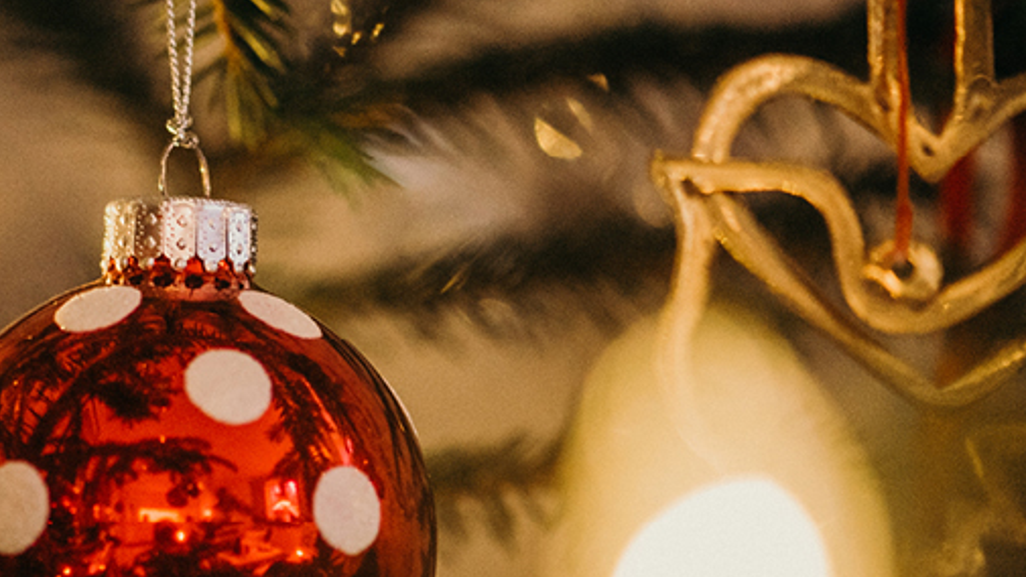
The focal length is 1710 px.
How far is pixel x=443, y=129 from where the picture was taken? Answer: 32.6 centimeters
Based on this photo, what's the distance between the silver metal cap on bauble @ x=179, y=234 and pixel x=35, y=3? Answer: 12.5 centimeters
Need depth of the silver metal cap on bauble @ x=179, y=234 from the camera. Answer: 21.2 centimeters
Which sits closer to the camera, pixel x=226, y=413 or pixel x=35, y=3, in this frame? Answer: pixel x=226, y=413
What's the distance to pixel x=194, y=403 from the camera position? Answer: 19.3 centimeters
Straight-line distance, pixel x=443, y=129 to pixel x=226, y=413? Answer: 14.7 centimeters
